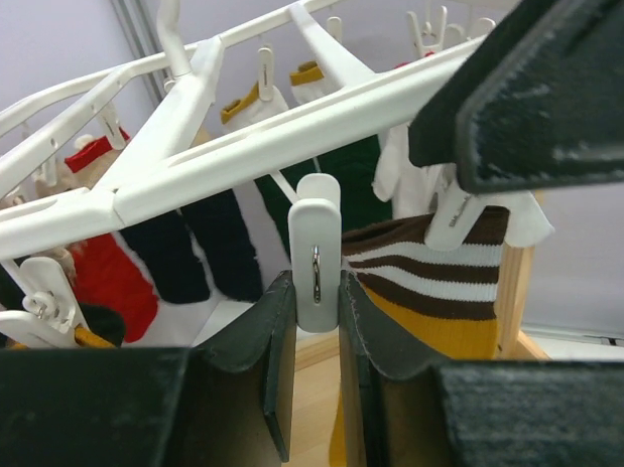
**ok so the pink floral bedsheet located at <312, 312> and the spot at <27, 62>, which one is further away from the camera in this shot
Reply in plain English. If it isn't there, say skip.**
skip

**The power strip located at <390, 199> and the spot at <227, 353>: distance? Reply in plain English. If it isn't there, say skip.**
skip

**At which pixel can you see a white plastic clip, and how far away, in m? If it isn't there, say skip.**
<317, 240>, 0.111 metres

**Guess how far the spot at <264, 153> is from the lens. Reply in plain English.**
Maybe 0.118 metres.

